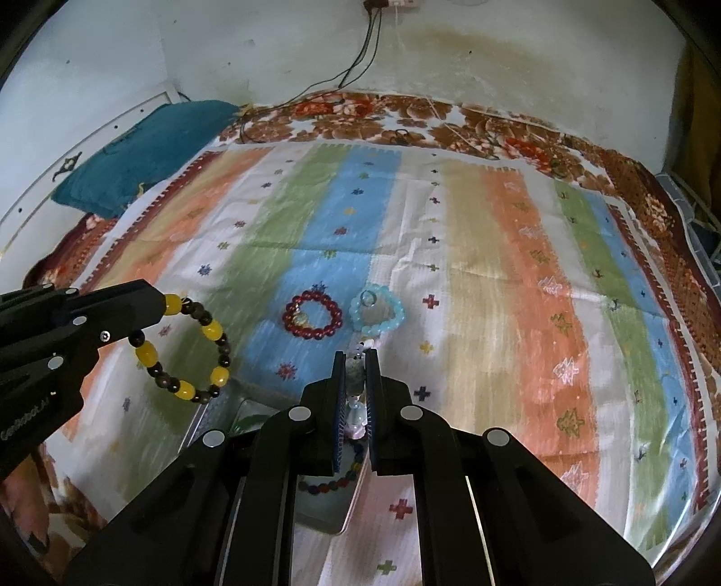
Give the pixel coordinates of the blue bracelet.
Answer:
[376,311]

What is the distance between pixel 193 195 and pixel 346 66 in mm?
652

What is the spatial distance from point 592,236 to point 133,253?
948mm

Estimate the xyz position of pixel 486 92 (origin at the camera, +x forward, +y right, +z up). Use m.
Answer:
(0.651, 0.411, 0.654)

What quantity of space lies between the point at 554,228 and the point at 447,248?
26.4 centimetres

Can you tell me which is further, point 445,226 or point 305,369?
point 445,226

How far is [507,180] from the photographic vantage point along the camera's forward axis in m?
0.53

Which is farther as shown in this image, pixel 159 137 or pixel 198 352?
pixel 159 137

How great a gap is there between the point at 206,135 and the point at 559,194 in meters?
1.04

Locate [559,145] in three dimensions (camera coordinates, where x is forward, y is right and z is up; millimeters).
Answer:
(613, 630, 471)

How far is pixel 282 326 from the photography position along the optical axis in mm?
317

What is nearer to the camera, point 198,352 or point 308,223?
point 198,352

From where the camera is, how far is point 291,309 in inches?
12.97

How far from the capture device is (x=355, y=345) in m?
0.30

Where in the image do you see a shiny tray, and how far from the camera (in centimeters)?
[324, 509], 18.7 centimeters

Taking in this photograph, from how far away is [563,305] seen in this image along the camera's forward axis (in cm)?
31.8

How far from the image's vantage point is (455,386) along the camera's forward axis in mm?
260

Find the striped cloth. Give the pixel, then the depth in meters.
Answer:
[495,279], 0.345 meters

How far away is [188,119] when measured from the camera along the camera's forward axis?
2.124ft

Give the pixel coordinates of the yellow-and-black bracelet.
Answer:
[189, 347]

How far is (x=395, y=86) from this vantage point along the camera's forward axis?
2.370 ft

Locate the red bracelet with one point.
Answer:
(312, 314)
